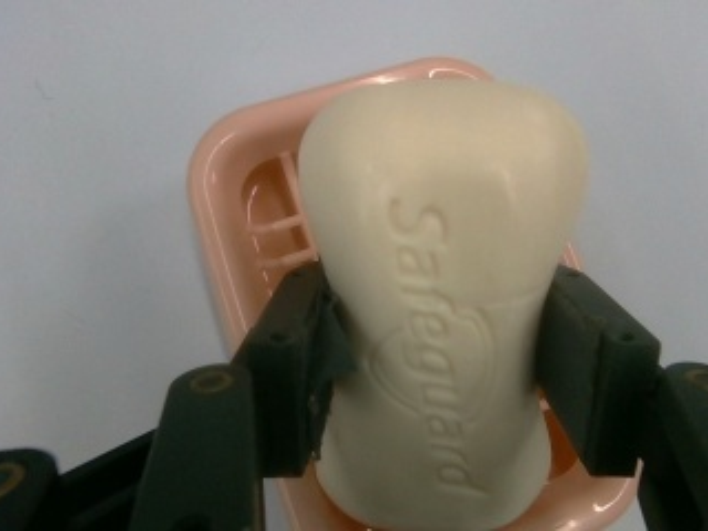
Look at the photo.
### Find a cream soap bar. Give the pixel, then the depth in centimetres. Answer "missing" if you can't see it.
(439, 222), 7.5 cm

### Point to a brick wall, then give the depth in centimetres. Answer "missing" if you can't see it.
missing

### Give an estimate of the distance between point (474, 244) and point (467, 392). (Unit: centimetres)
About 2.6 cm.

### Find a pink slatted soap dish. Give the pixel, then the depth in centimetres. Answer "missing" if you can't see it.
(222, 189), 11.5 cm

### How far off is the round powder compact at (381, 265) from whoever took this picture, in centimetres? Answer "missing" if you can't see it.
missing

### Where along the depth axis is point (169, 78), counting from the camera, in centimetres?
About 14.9 cm.

